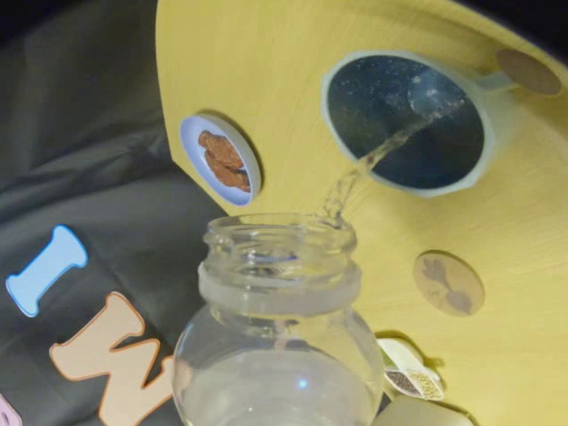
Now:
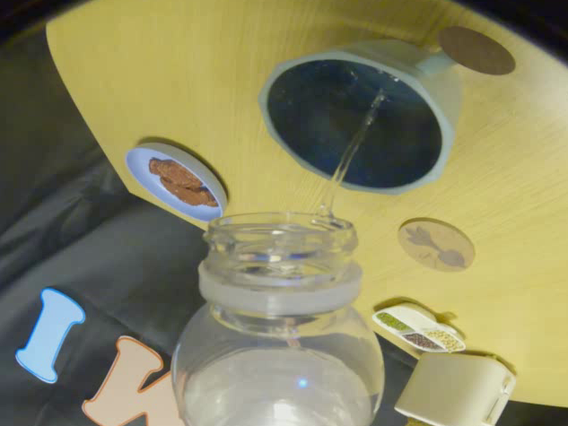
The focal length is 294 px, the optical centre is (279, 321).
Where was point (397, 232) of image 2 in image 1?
[414, 261]
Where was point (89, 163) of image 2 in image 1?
[146, 123]
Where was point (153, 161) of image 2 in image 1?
[205, 134]
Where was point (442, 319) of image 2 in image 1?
[429, 364]
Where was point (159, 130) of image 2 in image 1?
[221, 105]
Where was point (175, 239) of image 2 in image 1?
[195, 215]
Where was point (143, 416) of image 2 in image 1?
[105, 376]
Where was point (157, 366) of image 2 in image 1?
[138, 330]
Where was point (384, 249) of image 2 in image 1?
[396, 276]
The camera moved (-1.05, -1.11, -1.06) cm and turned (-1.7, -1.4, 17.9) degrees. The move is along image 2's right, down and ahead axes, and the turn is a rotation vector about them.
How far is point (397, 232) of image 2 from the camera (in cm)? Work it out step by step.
Match in image 1: (414, 261)
Lens distortion: too large to triangulate
Depth by eye ~ 29.0 cm
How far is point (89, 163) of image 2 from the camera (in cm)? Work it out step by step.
Match in image 1: (146, 123)
Lens distortion: too large to triangulate
Depth by eye ~ 63.8 cm
